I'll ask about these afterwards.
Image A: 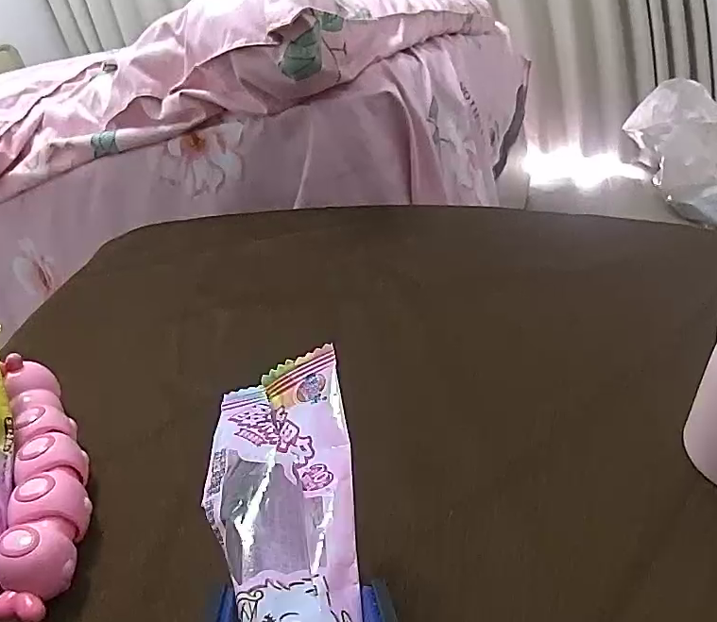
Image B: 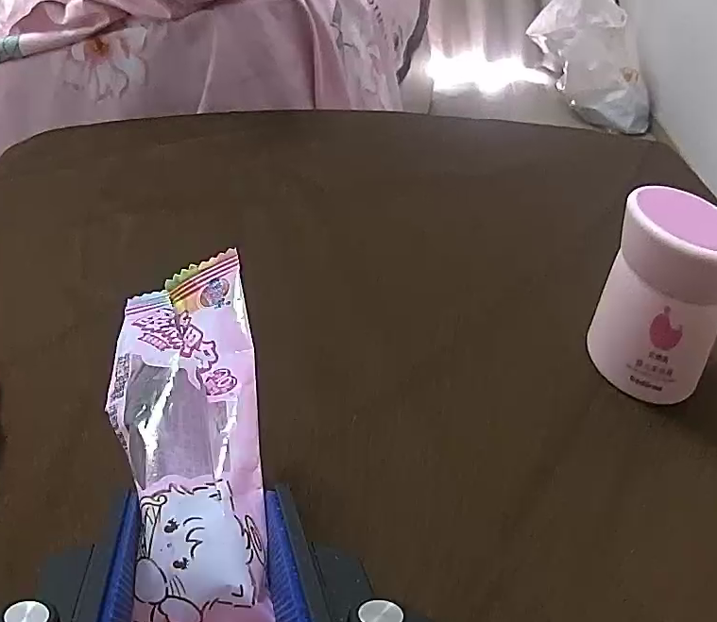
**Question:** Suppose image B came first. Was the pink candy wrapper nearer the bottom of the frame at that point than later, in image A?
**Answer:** no

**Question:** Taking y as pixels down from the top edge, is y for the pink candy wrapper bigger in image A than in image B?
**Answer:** yes

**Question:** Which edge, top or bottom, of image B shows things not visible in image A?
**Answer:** bottom

